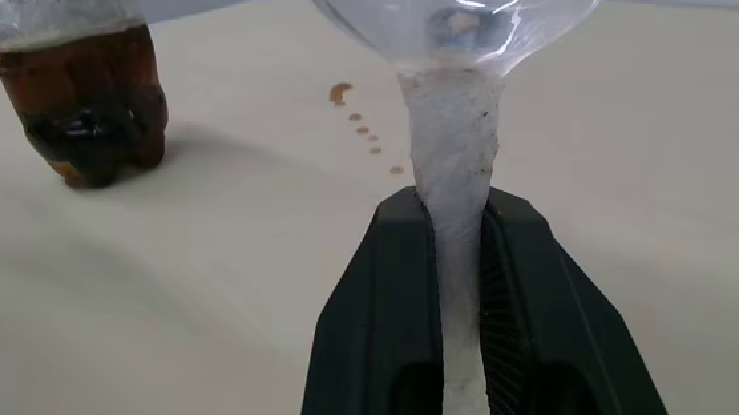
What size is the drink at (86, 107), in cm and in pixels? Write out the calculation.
True size ≈ 7.2 cm
Opposite edges: (70, 40), (105, 184)
Size in pixels = √((105 − 70)² + (184 − 40)²) = 148 px
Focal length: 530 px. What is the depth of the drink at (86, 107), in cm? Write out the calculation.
Distance from the camera = focal length × true size ÷ size in pixels = 530 × 7.2 ÷ 148 = 25.8 cm
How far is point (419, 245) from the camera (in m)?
0.072
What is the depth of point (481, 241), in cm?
8.3
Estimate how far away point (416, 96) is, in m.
0.083
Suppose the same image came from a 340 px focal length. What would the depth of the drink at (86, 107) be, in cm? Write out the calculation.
Distance from the camera = focal length × true size ÷ size in pixels = 340 × 7.2 ÷ 148 = 16.5 cm
